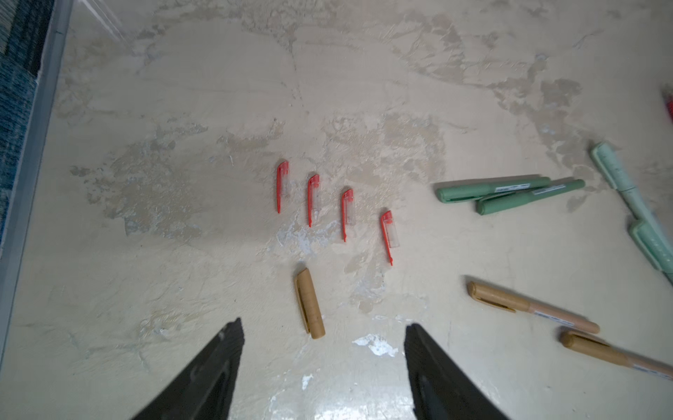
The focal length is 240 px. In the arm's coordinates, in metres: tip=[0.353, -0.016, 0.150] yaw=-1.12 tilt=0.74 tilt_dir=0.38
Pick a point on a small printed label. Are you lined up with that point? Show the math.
Small printed label: pixel (541, 314)
Going straight down, the gripper lands at: (311, 301)
Error right in the picture ≈ 0.228 m
Error up in the picture ≈ -0.014 m
Picture right, in the arm's axes = (cos(yaw), sin(yaw)) = (cos(-1.12), sin(-1.12)) = (0.436, -0.900)
Picture up, in the arm's axes = (-sin(yaw), cos(yaw)) = (0.900, 0.436)
Move = error right × picture right + error up × picture up = 0.228 × (0.436, -0.900) + (-0.014) × (0.900, 0.436) = (0.087, -0.211) m
Target = tip + move = (0.353, -0.016) + (0.087, -0.211) = (0.440, -0.227) m
Distance to move = √(0.087² + (-0.211)²) = 0.228 m
Lined up (within 0.02 m)? 0.228 ≥ 0.02, so no
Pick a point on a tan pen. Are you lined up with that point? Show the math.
Tan pen: pixel (484, 293)
Going straight down, the gripper lands at: (311, 301)
Error right in the picture ≈ 0.170 m
Error up in the picture ≈ 0.005 m
Picture right, in the arm's axes = (cos(yaw), sin(yaw)) = (cos(-1.12), sin(-1.12)) = (0.436, -0.900)
Picture up, in the arm's axes = (-sin(yaw), cos(yaw)) = (0.900, 0.436)
Move = error right × picture right + error up × picture up = 0.170 × (0.436, -0.900) + 0.005 × (0.900, 0.436) = (0.079, -0.151) m
Target = tip + move = (0.353, -0.016) + (0.079, -0.151) = (0.432, -0.167) m
Distance to move = √(0.079² + (-0.151)²) = 0.170 m
Lined up (within 0.02 m)? 0.170 ≥ 0.02, so no
